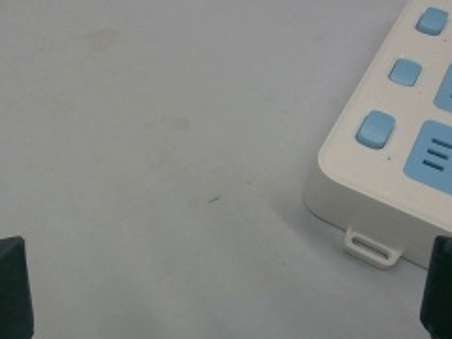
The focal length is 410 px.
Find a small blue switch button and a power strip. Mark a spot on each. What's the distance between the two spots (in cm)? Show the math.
Small blue switch button: pixel (377, 127), depth ≈ 16.4 cm
Power strip: pixel (413, 181), depth ≈ 15.2 cm
Gap in the image plane ≈ 2.5 cm
Depth gap = 16.4 - 15.2 = 1.2 cm
Distance = sqrt(gap in the image plane^2 + depth gap^2) = sqrt(2.5^2 + 1.2^2) = 2.8 cm
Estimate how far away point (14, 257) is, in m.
0.084
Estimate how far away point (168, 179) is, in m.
0.191
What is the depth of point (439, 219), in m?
0.144
